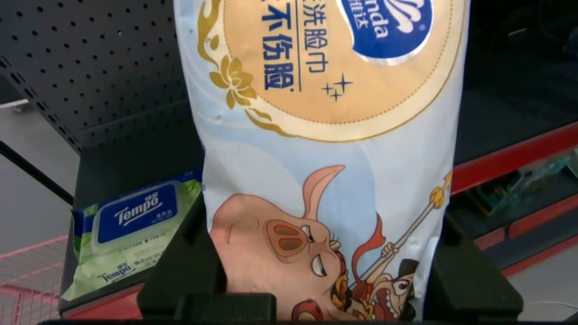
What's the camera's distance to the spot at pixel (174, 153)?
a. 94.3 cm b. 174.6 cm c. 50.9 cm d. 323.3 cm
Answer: c. 50.9 cm
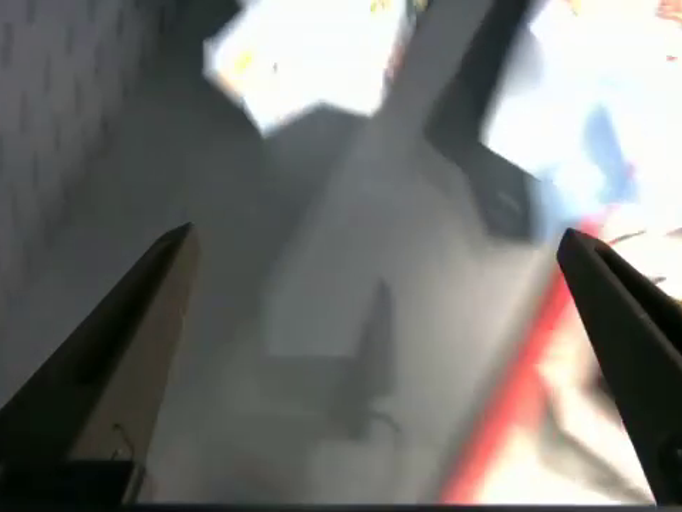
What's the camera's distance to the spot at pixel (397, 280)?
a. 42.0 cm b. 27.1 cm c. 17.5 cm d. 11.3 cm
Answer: b. 27.1 cm
